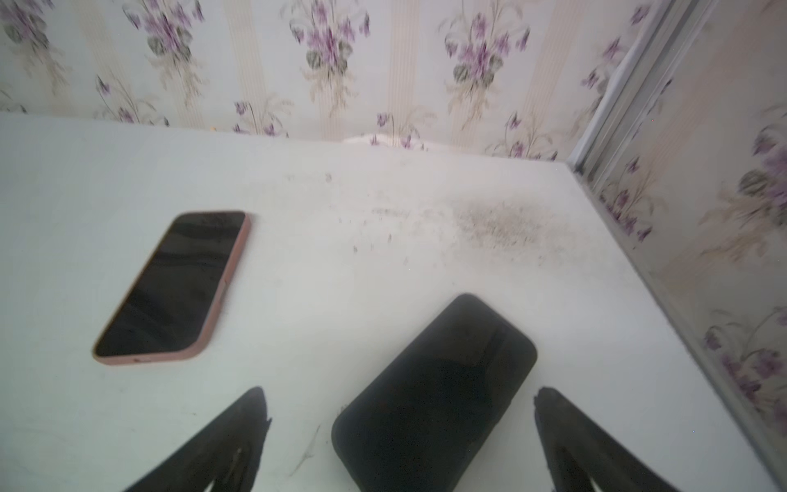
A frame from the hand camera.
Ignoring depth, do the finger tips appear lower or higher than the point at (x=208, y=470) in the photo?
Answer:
higher
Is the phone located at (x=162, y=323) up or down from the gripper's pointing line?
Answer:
down
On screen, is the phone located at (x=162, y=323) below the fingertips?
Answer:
no
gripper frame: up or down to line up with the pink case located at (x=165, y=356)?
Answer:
down
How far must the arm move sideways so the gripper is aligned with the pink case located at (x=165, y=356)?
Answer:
6.6 inches left
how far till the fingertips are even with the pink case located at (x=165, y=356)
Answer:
3.2 inches
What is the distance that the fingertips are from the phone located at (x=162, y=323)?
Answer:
8.4 inches
